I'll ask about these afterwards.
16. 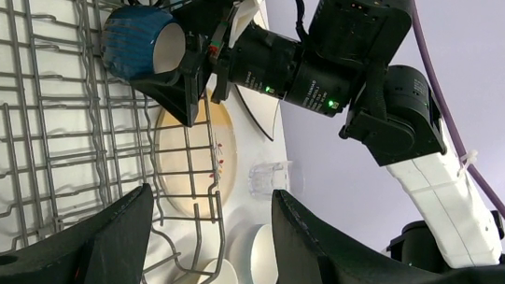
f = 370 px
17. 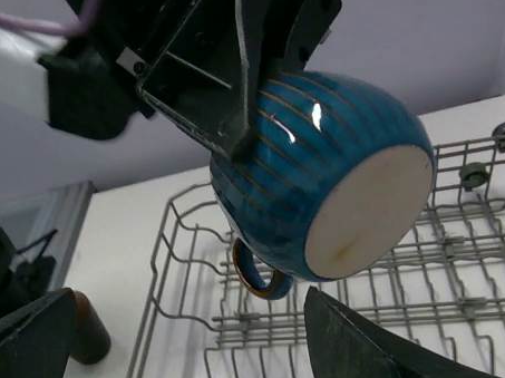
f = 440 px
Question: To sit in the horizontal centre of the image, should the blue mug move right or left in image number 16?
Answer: right

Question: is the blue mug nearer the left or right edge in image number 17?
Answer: right

